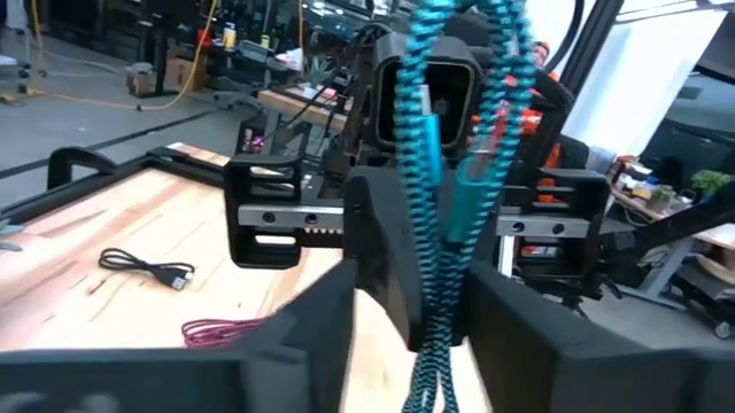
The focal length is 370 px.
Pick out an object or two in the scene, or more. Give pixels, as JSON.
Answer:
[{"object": "teal braided USB-C cable", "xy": [427, 172]}]

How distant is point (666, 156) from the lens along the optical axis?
400.3 centimetres

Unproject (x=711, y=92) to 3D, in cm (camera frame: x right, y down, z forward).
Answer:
(375.4, -130.2, 406.5)

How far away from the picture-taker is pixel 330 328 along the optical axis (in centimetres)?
6.9

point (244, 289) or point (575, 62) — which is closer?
point (244, 289)

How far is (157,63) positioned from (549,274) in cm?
483.9

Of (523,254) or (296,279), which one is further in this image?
(296,279)

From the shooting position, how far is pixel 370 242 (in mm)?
156

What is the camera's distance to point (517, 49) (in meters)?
0.074

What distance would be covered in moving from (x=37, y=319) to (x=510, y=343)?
460mm

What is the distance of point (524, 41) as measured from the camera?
2.89 inches

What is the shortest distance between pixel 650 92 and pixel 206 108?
465.4cm

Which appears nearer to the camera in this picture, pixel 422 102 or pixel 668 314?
pixel 422 102

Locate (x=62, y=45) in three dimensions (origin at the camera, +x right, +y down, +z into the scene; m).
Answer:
(-3.688, -1.971, 4.395)

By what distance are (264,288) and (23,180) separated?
2232 millimetres

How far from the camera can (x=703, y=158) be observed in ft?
12.969

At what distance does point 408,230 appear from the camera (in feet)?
0.475

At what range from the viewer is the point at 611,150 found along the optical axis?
3775mm
